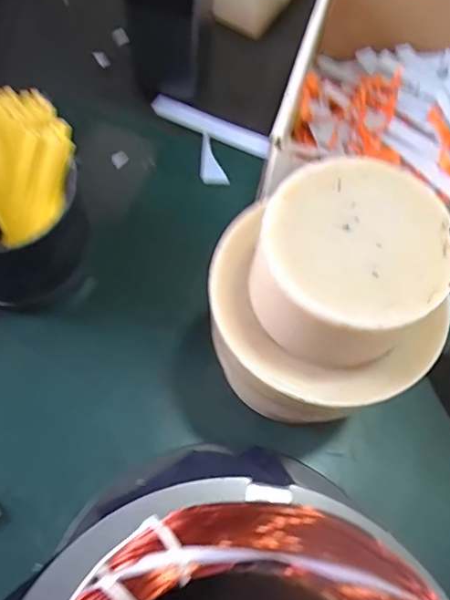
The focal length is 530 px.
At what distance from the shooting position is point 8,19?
473mm

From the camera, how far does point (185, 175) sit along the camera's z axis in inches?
16.16

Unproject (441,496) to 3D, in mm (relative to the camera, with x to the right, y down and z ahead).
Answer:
(133, 122, 329)

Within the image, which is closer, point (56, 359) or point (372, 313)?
point (372, 313)

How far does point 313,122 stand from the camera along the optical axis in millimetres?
416

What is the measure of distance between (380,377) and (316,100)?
25.9 centimetres

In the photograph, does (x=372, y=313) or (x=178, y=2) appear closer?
(x=372, y=313)

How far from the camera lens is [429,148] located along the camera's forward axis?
0.39m

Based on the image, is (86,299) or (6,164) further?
(86,299)

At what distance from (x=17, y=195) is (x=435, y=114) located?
29.4 centimetres

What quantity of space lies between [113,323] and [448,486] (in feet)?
0.79

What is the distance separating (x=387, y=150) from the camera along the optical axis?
1.297 feet

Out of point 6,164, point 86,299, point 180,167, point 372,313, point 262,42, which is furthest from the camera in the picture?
point 262,42

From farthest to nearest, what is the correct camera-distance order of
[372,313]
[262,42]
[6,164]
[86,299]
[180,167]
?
[262,42]
[180,167]
[86,299]
[6,164]
[372,313]

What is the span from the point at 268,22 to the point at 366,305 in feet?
1.20

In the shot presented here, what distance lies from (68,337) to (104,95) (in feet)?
0.68

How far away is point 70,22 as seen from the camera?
1.571 ft

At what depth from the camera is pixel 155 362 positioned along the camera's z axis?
35.8cm

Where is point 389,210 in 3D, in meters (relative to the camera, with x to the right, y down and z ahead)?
(0.067, -0.036, 0.226)

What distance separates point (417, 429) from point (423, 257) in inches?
6.29

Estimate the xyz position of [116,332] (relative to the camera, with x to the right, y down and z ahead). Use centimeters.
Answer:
(-7.6, 2.3, 36.6)

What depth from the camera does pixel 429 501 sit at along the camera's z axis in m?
0.33

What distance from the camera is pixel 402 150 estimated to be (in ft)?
1.29
